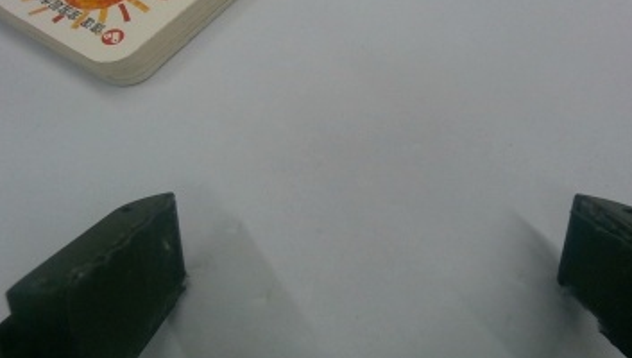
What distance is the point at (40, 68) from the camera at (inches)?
5.2 inches
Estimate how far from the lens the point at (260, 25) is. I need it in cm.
13.8 centimetres
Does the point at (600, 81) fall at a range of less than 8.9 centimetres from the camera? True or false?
false
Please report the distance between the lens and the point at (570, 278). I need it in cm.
7.9 centimetres
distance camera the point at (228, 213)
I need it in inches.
4.1 inches
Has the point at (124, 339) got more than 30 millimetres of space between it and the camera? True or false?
true
